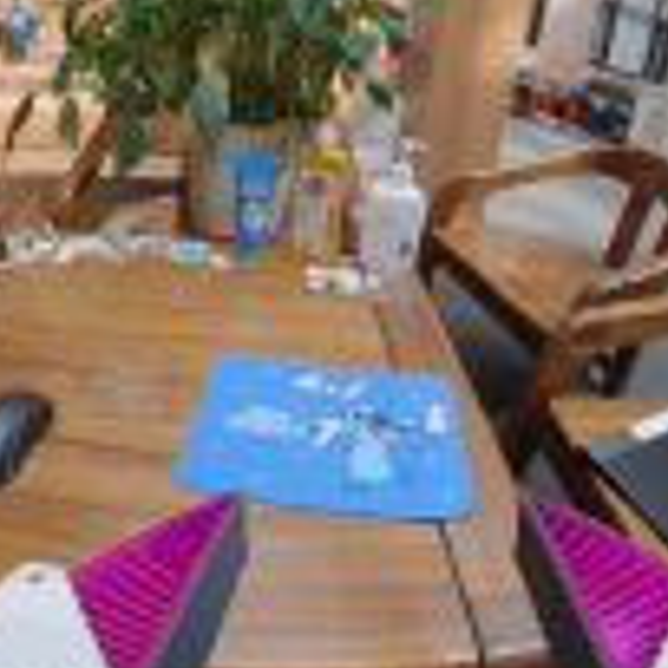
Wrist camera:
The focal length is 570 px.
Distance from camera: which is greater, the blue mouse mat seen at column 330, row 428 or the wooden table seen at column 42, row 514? The blue mouse mat
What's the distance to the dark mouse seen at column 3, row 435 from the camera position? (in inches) 16.6 in
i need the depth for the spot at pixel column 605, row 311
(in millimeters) 882 mm
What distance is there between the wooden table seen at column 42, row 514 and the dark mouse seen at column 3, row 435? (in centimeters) 7.7 cm
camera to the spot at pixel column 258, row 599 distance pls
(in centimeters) 37.1 cm
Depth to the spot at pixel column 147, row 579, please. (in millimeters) 113 mm
